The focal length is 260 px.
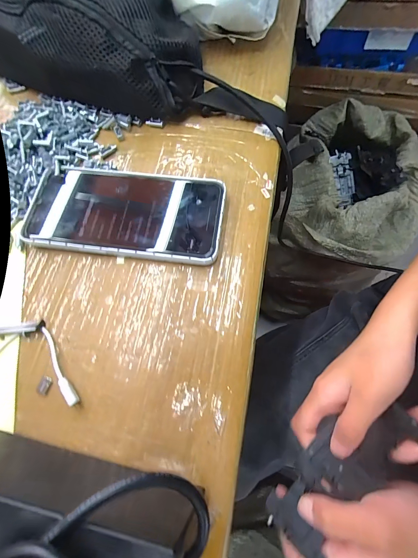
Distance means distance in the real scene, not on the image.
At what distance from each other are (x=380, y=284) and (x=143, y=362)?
393 millimetres

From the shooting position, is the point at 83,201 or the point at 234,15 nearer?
the point at 83,201

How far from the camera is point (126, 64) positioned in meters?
0.231

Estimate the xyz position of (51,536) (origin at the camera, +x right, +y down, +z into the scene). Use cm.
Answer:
(-6.4, 10.5, 10.8)

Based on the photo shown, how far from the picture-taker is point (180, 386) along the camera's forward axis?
184mm

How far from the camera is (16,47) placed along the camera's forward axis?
250 mm

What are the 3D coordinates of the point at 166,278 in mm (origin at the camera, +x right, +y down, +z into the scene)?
(-34, 0, 214)

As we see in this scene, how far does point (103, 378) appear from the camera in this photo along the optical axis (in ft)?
0.615

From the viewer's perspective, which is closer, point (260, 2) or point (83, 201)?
point (83, 201)

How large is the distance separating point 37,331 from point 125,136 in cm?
20.1

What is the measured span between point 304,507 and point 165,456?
4.34 inches

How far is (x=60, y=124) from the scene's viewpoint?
26.2 centimetres

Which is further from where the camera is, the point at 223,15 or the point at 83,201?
the point at 223,15

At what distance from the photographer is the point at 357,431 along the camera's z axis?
18.9 centimetres

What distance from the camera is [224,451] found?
171mm

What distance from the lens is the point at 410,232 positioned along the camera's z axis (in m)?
0.610

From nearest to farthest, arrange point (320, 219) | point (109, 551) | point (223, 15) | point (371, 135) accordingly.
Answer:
point (109, 551) → point (223, 15) → point (320, 219) → point (371, 135)

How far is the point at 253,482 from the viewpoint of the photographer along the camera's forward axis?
0.896 ft

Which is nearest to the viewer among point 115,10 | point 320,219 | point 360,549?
point 360,549

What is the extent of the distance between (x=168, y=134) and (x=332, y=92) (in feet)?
2.222

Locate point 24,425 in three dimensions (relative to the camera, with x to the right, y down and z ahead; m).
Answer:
(-0.125, 0.099, 0.179)

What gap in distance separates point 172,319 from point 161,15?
29.7 cm

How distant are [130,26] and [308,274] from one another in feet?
1.842
